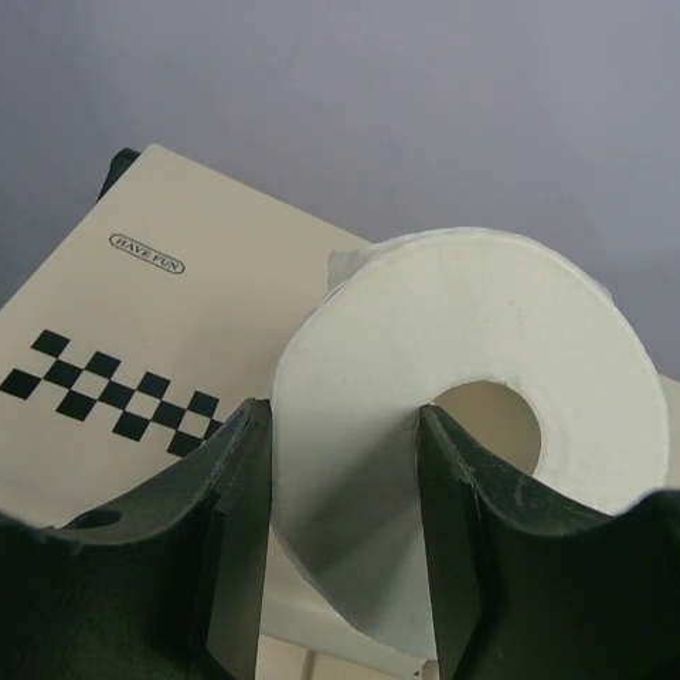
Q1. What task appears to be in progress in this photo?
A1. A gripper appears to be grasping a white paper roll in order to pick it up or put it down.

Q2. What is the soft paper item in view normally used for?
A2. Wiping and cleaning

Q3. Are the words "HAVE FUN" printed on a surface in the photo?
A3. Yes, those words are printed on the cream-coloured surface.

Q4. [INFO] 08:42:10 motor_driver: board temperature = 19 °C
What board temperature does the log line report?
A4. 19 °C

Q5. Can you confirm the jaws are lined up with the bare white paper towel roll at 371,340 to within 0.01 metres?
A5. No

